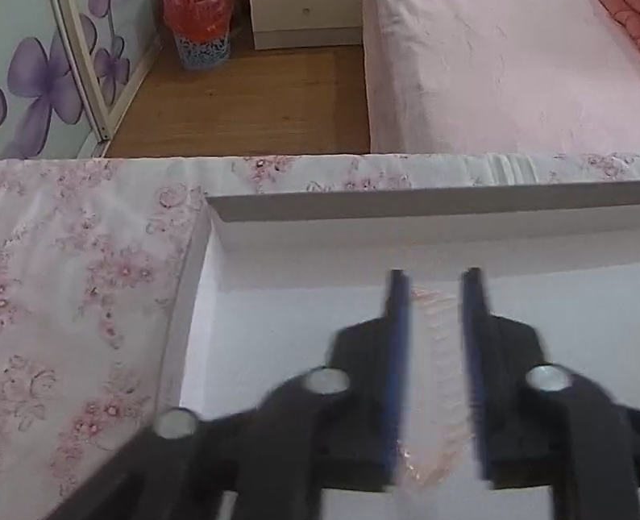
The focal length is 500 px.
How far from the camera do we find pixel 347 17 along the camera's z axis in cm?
167.2

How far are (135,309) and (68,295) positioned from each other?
41mm

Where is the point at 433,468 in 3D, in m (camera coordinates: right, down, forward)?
(0.037, 0.078, 0.167)

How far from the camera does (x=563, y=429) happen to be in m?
0.066

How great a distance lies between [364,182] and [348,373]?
187 millimetres

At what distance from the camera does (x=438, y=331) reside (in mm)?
201

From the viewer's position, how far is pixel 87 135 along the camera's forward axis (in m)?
1.431

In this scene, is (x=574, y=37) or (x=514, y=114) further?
(x=574, y=37)

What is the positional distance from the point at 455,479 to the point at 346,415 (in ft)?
0.358

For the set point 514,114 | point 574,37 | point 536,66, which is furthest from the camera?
point 574,37

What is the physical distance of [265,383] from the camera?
19.4 centimetres

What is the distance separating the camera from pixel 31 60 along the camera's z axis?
1080mm

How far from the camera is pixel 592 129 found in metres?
0.750

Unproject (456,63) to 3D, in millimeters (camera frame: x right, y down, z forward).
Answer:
(262, -385, 891)

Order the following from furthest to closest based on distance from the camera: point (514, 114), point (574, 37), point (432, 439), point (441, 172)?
point (574, 37), point (514, 114), point (441, 172), point (432, 439)

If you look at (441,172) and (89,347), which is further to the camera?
(441,172)

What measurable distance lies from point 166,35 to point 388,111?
136.3 centimetres

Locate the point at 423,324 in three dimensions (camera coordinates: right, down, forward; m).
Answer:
(0.042, 0.027, 0.203)

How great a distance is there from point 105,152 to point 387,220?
1502 millimetres

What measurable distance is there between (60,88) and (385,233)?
4.509 ft

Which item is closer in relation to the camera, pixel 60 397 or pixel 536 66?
pixel 60 397

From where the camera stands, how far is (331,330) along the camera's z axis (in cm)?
20.7

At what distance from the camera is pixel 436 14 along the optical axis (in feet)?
3.376
